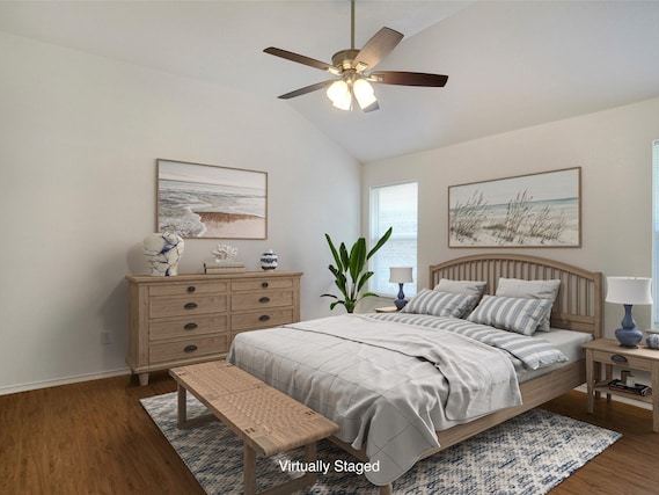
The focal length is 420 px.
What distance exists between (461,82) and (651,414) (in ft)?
10.0

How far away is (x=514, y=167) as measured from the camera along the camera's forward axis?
4084 mm

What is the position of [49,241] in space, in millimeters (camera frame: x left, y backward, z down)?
(2458, -3678, -51)

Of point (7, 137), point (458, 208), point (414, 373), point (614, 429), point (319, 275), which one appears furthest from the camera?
point (319, 275)

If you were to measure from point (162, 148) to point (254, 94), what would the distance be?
127 cm

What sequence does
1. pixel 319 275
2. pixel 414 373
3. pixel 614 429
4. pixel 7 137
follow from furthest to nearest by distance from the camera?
1. pixel 319 275
2. pixel 7 137
3. pixel 614 429
4. pixel 414 373

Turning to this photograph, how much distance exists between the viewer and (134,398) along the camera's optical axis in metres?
3.43

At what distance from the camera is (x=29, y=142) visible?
11.8ft

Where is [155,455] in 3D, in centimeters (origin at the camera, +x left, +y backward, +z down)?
(103, -249, 123)

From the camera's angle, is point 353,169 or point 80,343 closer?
point 80,343

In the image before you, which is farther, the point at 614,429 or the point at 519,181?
the point at 519,181

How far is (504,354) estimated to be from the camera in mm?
2636

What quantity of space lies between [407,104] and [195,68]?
218 cm

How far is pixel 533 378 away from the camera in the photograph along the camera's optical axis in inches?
108

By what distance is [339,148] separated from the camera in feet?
18.4

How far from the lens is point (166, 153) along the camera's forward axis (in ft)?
14.0

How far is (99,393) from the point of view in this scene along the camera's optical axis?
3.53 metres

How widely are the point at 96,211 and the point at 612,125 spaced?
4.53 meters

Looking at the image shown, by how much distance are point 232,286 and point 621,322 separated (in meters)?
3.36

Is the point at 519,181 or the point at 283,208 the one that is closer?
the point at 519,181

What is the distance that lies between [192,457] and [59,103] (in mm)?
3231

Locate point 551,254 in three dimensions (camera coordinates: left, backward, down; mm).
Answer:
(-2006, -3790, 62)

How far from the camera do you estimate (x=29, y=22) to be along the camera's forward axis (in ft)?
11.0
